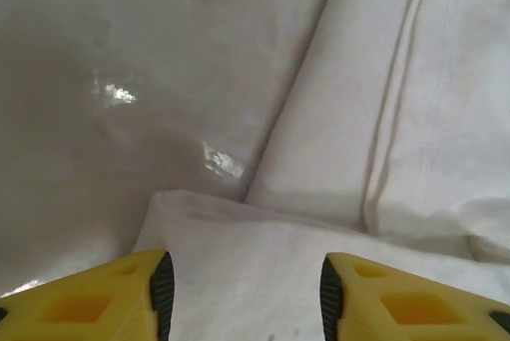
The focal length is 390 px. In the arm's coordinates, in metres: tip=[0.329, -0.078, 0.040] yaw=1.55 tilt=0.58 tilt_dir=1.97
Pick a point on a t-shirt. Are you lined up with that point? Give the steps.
T-shirt: at (450, 84)
Going straight down, the gripper lands at: (201, 226)
Offset right in the image ~ 0.103 m
Offset up in the image ~ 0.037 m
Image right, in the arm's axes = (cos(yaw), sin(yaw)) = (cos(1.55), sin(1.55)) = (0.021, 1.000)
Image up, in the arm's axes = (-sin(yaw), cos(yaw)) = (-1.000, 0.021)
Move = offset right * image right + offset up * image up = 0.103 * (0.021, 1.000) + 0.037 * (-1.000, 0.021) = (-0.035, 0.104) m
Target = tip + move = (0.329, -0.078) + (-0.035, 0.104) = (0.294, 0.026) m
Distance to move = sqrt((-0.035)**2 + 0.104**2) = 0.110 m
Lined up (within 0.02 m)? 0.110 >= 0.02, so no
